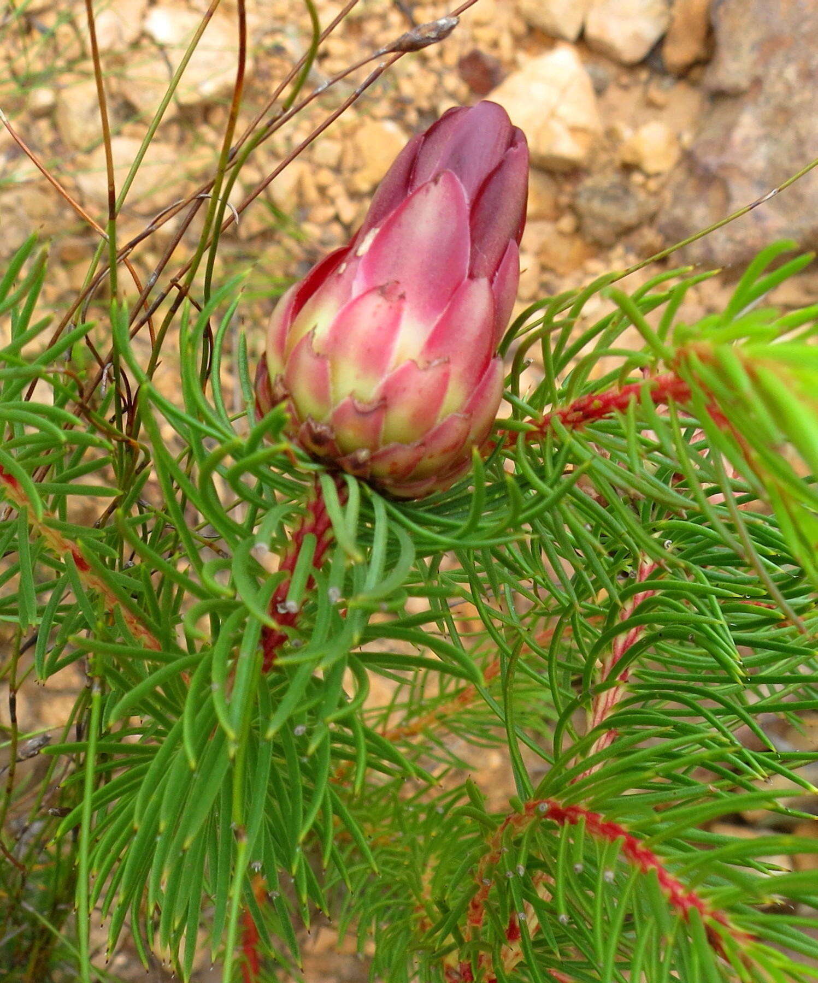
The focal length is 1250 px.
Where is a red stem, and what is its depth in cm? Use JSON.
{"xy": [612, 402], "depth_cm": 19.9}
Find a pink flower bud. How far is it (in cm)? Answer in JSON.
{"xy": [410, 312], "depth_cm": 18.1}
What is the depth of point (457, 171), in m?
0.192
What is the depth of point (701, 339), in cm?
16.7
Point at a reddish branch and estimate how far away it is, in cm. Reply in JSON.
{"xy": [289, 563], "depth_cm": 20.4}
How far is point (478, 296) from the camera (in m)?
0.184
